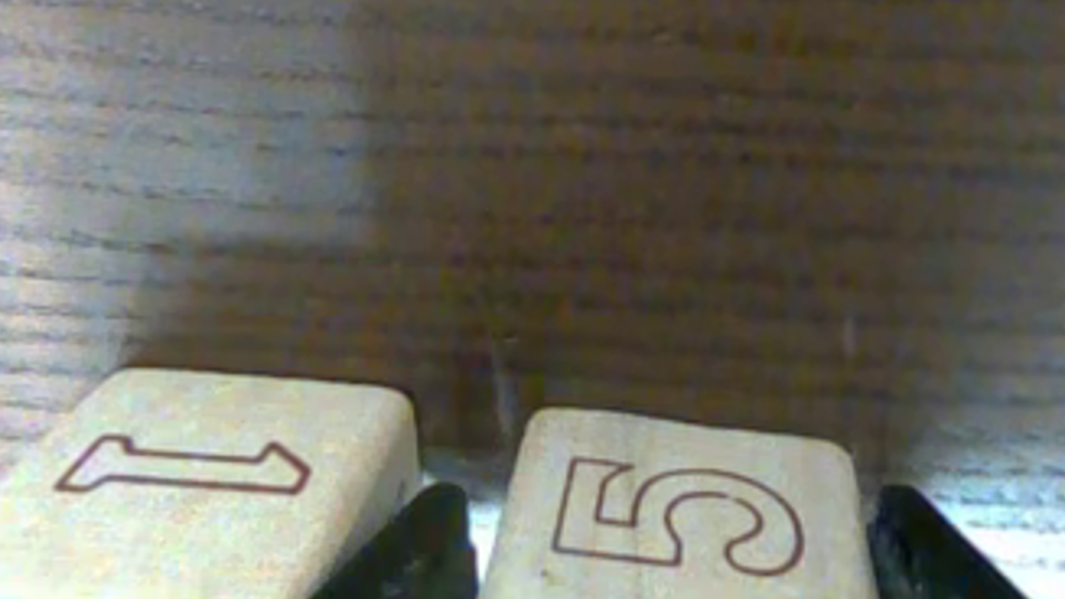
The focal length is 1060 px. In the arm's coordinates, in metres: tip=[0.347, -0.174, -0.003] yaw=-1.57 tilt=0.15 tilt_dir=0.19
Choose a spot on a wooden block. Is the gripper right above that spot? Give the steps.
Wooden block: at (675, 532)
Where the gripper would land: (647, 507)
Offset right in the image ≈ 0.002 m
Offset up in the image ≈ 0.008 m (measured in the arm's xy plane; from this camera angle, the point appears below the landing spot)
Image right, in the arm's axes = (cos(yaw), sin(yaw)) = (cos(-1.57), sin(-1.57)) = (0.001, -1.000)
Image up, in the arm's axes = (-sin(yaw), cos(yaw)) = (1.000, 0.001)
Move = offset right × image right + offset up × image up = 0.002 × (0.001, -1.000) + 0.008 × (1.000, 0.001) = (0.008, -0.002) m
Target = tip + move = (0.347, -0.174) + (0.008, -0.002) = (0.355, -0.176) m
Length of the move = √(0.008² + (-0.002)²) = 0.008 m
Lined up (within 0.02 m)? 0.008 < 0.02, so yes
